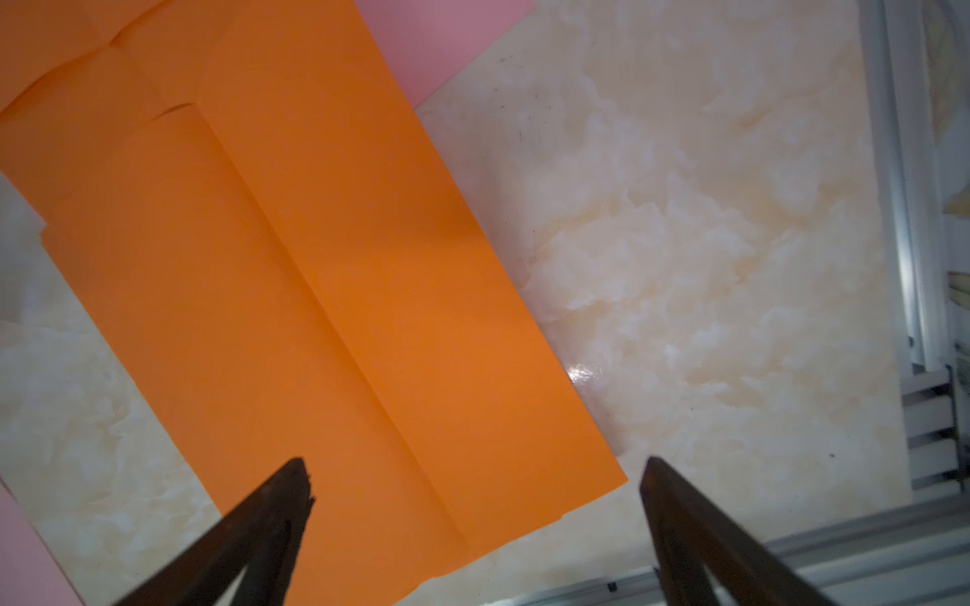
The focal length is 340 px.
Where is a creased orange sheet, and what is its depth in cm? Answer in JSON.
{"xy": [278, 261], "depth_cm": 19.8}
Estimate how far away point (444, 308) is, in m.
0.200
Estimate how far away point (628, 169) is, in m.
0.186
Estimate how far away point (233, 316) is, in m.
0.205
